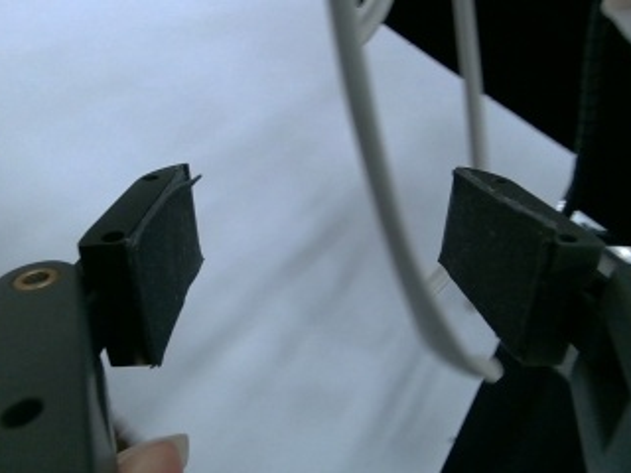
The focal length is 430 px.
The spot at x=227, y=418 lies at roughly 9 in from the camera.
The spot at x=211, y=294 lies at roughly 10 in from the camera.
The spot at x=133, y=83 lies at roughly 13 in from the camera.
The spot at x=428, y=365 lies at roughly 11 in from the camera.
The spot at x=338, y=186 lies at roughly 14 in from the camera.
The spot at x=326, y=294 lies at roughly 11 in from the camera.
